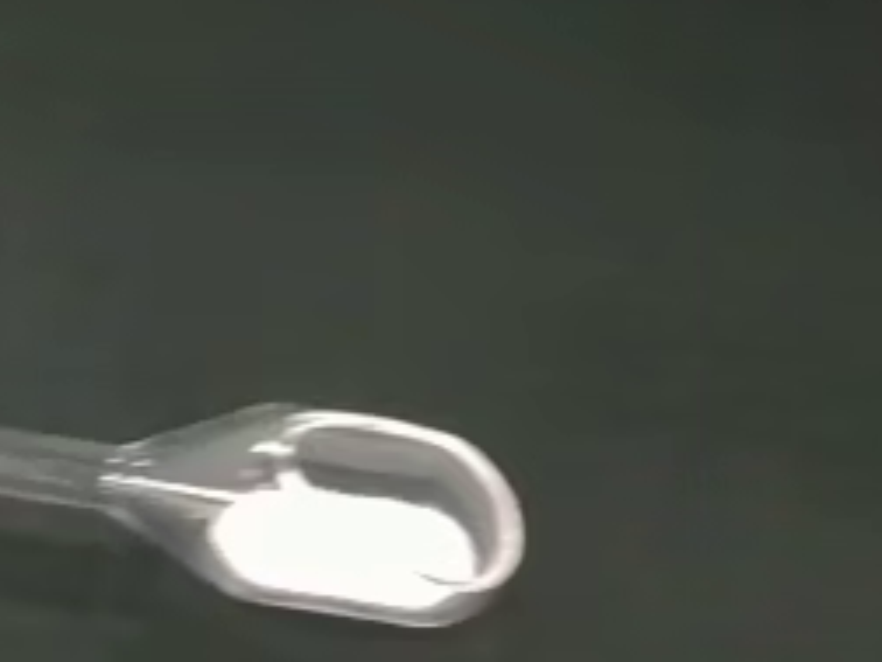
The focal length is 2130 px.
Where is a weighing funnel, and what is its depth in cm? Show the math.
Pixel: (271, 513)
Edges: (203, 581), (227, 414)
Apparent size = √((227 - 203)² + (581 - 414)²) = 169 px
Physical size ≈ 3.1 cm
Distance from the camera = focal length × physical size / apparent size = 2130 × 3.1 / 169 = 39.1 cm
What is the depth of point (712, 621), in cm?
39.4
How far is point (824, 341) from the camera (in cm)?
44.0
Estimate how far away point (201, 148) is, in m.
0.44
